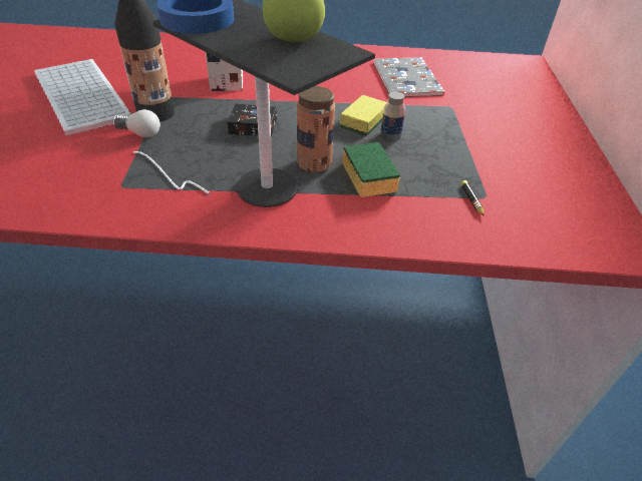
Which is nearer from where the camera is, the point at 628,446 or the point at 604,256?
the point at 604,256

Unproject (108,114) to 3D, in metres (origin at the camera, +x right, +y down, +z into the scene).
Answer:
(-0.428, -0.254, 0.995)

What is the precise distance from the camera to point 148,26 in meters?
0.893

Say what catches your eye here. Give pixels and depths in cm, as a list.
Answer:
- marker [472, 196]: 84.9 cm
- jar [315, 128]: 83.4 cm
- bottle [393, 117]: 95.4 cm
- bulb [138, 123]: 93.1 cm

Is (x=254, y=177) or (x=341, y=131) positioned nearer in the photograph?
(x=254, y=177)

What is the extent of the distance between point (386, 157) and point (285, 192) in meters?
0.193

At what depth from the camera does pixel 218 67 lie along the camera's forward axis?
1.080 m

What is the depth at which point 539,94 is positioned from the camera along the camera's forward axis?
1.160 meters

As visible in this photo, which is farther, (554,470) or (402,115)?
(554,470)

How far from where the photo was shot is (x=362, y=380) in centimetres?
141.9

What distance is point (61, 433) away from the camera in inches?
50.31

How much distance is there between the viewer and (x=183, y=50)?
1.271m

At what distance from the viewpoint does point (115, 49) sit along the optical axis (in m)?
1.261

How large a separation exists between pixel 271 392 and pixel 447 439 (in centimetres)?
49.0

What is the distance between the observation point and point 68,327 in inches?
59.74

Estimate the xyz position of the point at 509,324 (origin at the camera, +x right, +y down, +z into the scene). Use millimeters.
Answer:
(545, 243, 1432)

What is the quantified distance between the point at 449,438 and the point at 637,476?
1.538 ft

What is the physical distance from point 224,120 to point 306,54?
16.64 inches
